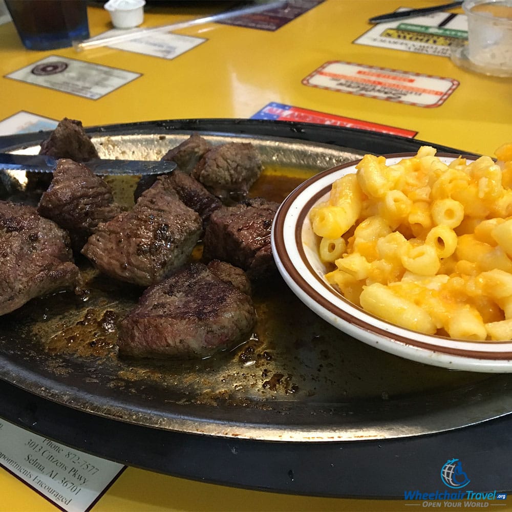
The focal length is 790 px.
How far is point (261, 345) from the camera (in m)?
0.26
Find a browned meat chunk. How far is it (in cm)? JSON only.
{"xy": [187, 316], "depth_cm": 25.9}
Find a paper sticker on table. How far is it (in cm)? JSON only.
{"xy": [324, 119], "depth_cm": 44.5}
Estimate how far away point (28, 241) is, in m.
0.28
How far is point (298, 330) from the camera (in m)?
0.27
